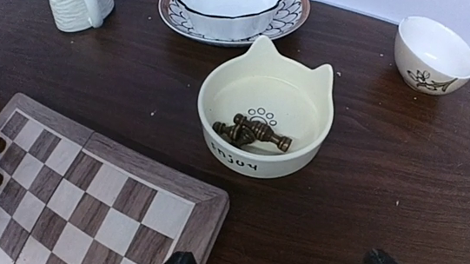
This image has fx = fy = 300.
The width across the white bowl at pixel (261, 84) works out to 12.6 centimeters.
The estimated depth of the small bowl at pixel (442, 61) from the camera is 36.5 centimeters.
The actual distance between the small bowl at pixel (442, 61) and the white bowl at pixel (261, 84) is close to 25.8 centimeters.
